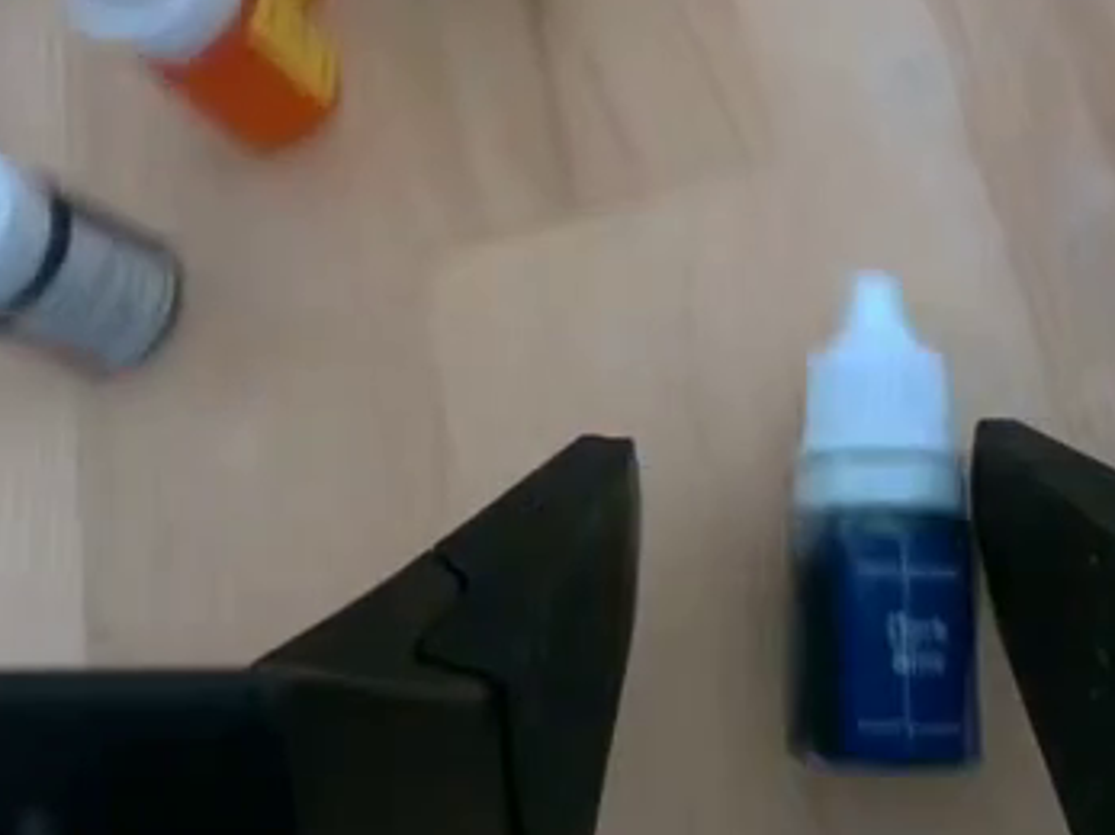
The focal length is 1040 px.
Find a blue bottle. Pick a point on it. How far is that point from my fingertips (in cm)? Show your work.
Where the fingertips would meet: at (809, 460), depth ≈ 10.9 cm
Blue bottle: at (878, 550), depth ≈ 9.7 cm
Ahead = object depth - fingertip depth = 9.7 - 10.9 = -1.2 cm
Right of the fingertips ≈ 0.5 cm
Down from the fingertips ≈ 0.7 cm
Total distance = √(ahead² + right² + down²) = √((-1.2)² + 0.5² + 0.7²) = 1.5 cm
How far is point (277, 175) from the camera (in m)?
0.136
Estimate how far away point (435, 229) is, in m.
0.131
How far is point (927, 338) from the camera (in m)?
0.119
